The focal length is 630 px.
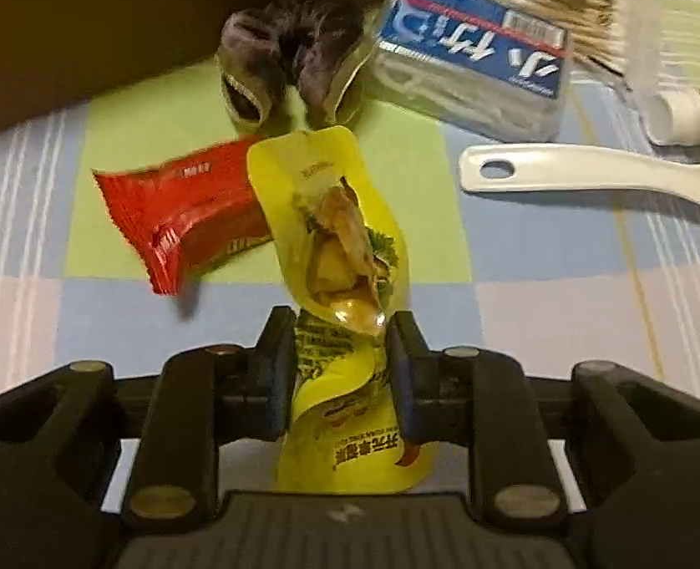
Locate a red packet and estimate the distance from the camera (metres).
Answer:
(185, 213), 0.191 metres

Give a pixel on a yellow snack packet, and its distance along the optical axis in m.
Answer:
(339, 226), 0.151 m

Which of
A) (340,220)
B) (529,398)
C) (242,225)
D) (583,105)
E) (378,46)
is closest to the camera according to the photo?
(529,398)

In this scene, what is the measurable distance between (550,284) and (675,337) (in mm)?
59

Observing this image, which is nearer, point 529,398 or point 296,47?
point 529,398

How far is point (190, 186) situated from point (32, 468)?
14.1cm

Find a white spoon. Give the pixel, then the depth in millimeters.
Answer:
(652,184), 233 millimeters

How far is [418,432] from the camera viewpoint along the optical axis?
0.339 ft

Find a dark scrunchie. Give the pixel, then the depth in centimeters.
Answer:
(289, 58), 22.2 centimeters

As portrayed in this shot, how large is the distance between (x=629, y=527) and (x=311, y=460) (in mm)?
102

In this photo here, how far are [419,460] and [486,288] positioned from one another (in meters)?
0.09

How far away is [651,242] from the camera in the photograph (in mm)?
242

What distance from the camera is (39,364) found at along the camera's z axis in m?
0.19

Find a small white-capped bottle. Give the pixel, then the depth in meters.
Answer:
(690, 117), 0.243 meters

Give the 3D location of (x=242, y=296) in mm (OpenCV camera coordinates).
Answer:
(-37, 4, 212)

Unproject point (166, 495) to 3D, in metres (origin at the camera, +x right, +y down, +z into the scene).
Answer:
(-0.021, 0.025, 0.067)

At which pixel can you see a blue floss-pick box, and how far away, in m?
[473,54], 0.231 m

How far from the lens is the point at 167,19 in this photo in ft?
0.71

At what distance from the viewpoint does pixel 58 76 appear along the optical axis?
0.702 ft

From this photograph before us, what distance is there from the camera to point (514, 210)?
24.1 centimetres

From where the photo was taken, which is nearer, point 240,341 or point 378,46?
point 240,341

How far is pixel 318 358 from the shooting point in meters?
0.14

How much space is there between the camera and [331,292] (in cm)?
14.6
